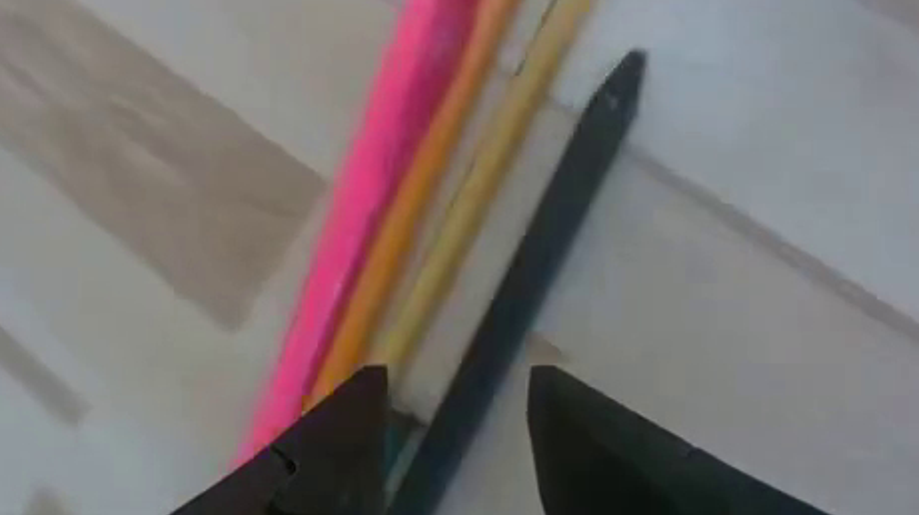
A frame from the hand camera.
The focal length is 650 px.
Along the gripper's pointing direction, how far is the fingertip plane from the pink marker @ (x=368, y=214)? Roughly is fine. 5 centimeters
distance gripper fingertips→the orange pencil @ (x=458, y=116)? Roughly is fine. 7 centimeters
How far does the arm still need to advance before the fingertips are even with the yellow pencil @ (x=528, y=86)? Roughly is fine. 5 centimeters
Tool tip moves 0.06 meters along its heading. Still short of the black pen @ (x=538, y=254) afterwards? No
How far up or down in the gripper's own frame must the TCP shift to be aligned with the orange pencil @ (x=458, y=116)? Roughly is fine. 4 centimeters up
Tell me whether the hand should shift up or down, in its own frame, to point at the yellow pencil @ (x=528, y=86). Up
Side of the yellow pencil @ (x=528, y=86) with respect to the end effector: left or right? Right
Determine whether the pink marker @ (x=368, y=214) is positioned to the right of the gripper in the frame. No
